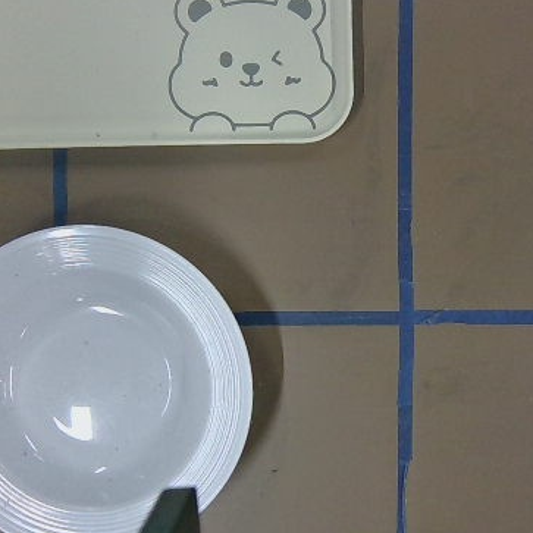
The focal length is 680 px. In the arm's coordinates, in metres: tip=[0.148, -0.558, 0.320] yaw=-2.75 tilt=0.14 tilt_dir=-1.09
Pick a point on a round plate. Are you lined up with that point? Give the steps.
Round plate: at (87, 373)
Where the gripper would land: (378, 347)
Gap right in the picture: about -0.204 m
Gap up in the picture: about -0.013 m
Picture right, in the arm's axes = (cos(yaw), sin(yaw)) = (cos(-2.75), sin(-2.75)) = (-0.924, -0.382)
Picture up, in the arm's axes = (-sin(yaw), cos(yaw)) = (0.382, -0.924)
Move = gap right * picture right + gap up * picture up = -0.204 * (-0.924, -0.382) + (-0.013) * (0.382, -0.924) = (0.184, 0.090) m
Target = tip + move = (0.148, -0.558) + (0.184, 0.090) = (0.332, -0.468) m
Length of the move = sqrt(0.184^2 + 0.090^2) = 0.205 m
Lined up (within 0.02 m)? 0.205 >= 0.02, so no
